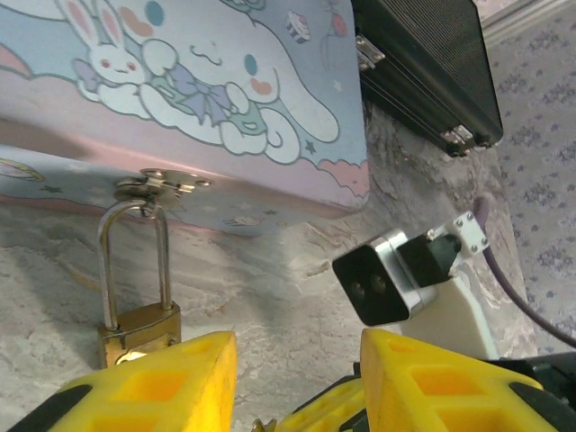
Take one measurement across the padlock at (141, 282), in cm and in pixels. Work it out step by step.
Physical size ≈ 2.4 cm
Edges: (101, 283), (169, 282)
Size in the image = √((169 - 101)² + (283 - 282)²) = 68 px
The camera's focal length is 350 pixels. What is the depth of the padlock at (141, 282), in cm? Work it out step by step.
Depth = focal length × physical size / size in the image = 350 × 2.4 / 68 = 12.4 cm
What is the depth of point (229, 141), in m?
0.111
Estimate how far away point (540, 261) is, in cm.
60.4
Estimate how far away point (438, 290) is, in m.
0.163
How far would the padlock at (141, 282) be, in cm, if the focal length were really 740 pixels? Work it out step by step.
Depth = focal length × physical size / size in the image = 740 × 2.4 / 68 = 26.1 cm
